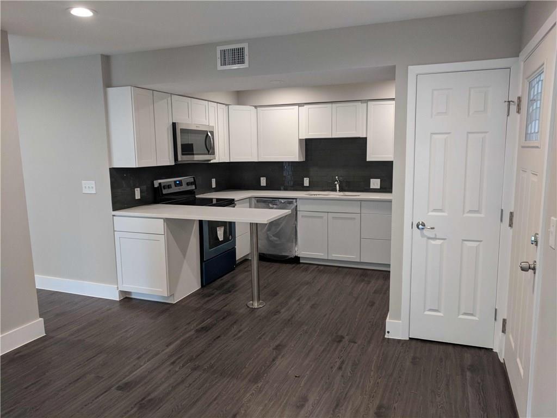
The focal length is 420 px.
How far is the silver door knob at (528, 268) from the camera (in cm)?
217.9
